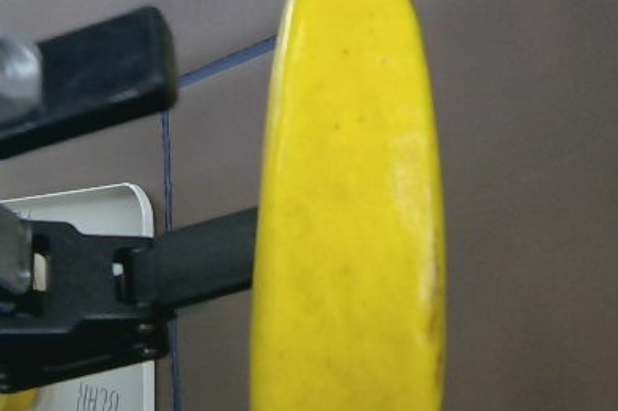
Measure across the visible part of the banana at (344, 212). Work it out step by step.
Real span ≈ 3.2 cm
Opposite edges: (259, 212), (443, 212)
Span in the image = 443 − 259 = 184 px
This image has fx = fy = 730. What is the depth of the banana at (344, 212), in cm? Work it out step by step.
Distance = focal length × real span ÷ span in the image = 730 × 3.2 ÷ 184 = 12.7 cm
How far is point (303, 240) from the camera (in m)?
0.12
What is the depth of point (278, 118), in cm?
13.3
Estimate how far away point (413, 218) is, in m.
0.12
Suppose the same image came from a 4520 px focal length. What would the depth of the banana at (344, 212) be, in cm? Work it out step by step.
Distance = focal length × real span ÷ span in the image = 4520 × 3.2 ÷ 184 = 78.6 cm
